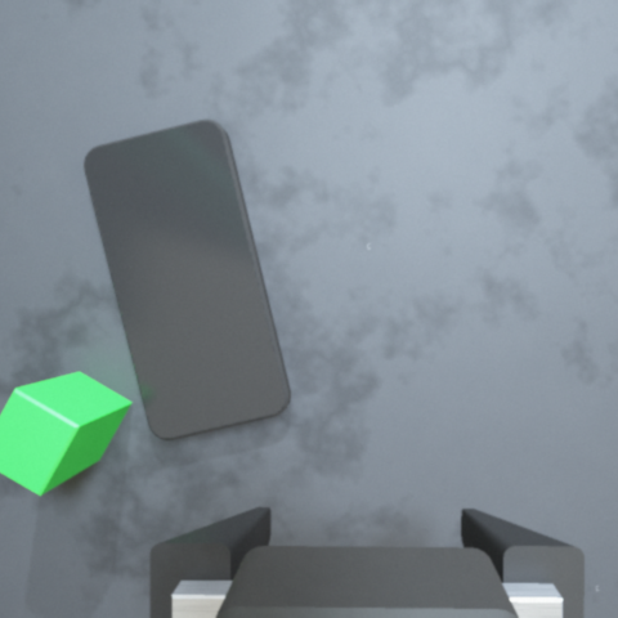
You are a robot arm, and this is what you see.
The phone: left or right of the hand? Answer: Pretty sure it's left.
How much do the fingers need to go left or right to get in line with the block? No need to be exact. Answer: For the block: 6 inches to the left.
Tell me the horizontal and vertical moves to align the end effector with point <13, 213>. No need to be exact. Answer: 8 inches to the left and 5 inches up, roughly.
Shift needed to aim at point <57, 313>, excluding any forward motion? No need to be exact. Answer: Move 7 inches to the left and 3 inches up to align with point <57, 313>.
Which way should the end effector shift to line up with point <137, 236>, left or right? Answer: That's left.
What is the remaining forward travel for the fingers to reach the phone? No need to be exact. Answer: 2 inches in the pointing direction.
